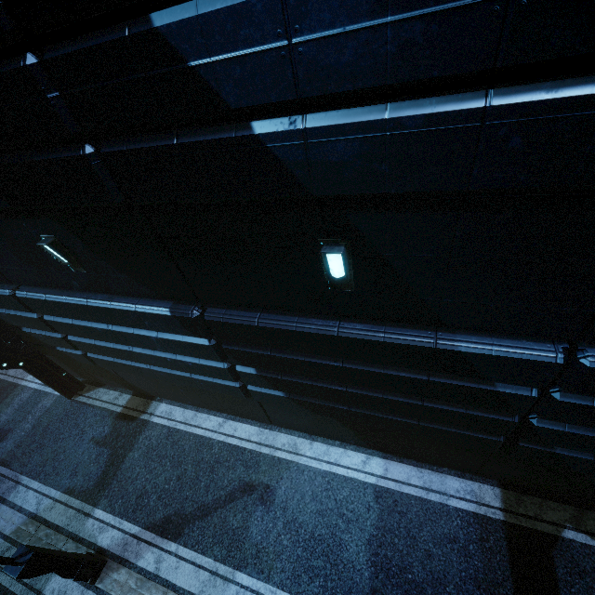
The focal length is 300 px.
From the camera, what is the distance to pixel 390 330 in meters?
4.75

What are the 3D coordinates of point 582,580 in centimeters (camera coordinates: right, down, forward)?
(615, 611, 642)

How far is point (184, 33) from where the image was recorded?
99.8 inches

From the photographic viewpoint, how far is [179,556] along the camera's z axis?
805 cm

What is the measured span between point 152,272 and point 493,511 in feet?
32.2

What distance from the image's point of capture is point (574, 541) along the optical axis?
6852 mm

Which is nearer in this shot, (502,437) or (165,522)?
(502,437)

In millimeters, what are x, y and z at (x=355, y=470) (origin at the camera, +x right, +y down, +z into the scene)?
(1698, 5068, 8695)

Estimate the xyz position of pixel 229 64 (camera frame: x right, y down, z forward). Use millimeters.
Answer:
(-599, -2041, 2607)

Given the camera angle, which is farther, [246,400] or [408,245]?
[246,400]

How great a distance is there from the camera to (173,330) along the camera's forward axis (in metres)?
6.65

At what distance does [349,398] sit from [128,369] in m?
7.27

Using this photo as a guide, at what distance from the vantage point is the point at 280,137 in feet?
9.60

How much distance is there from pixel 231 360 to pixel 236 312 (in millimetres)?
1684

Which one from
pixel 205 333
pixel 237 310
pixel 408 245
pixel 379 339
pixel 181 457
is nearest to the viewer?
pixel 408 245

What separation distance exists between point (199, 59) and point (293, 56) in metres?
0.88

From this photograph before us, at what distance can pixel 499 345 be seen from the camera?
4.22 metres

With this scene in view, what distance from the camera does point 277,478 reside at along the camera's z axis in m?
8.95

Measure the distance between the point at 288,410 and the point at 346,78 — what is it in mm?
8058

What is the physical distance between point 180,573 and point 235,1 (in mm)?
11291

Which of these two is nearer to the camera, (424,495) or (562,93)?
(562,93)

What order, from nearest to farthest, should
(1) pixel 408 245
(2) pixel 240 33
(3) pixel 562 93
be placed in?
(3) pixel 562 93 < (2) pixel 240 33 < (1) pixel 408 245

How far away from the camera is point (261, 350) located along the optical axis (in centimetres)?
621
